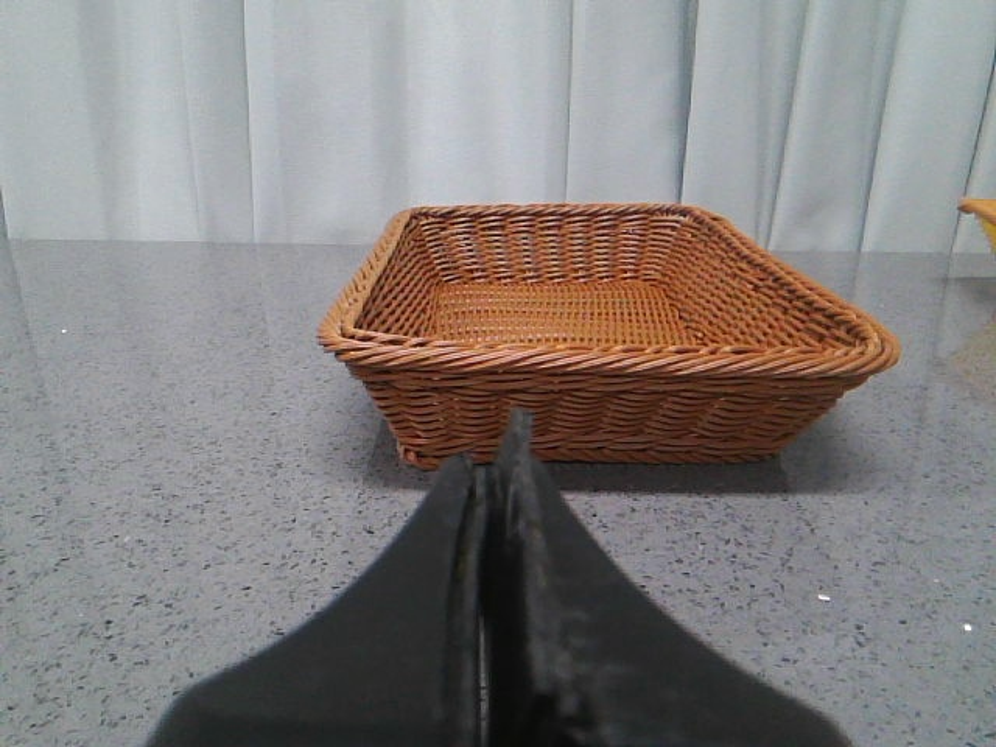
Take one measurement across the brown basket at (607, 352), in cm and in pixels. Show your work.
True size ~ 23.8 cm
Opposite edges: (319, 340), (882, 326)
Apparent size = sqrt((882 - 319)**2 + (340 - 326)**2) = 563 px
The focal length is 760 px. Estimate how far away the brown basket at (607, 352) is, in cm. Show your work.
Depth = focal length * true size / apparent size = 760 * 23.8 / 563 = 32.1 cm
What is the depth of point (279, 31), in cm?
71.2
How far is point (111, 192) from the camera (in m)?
0.767
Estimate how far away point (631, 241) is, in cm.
60.3
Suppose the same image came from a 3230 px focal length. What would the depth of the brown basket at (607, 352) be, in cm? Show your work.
Depth = focal length * true size / apparent size = 3230 * 23.8 / 563 = 136.5 cm
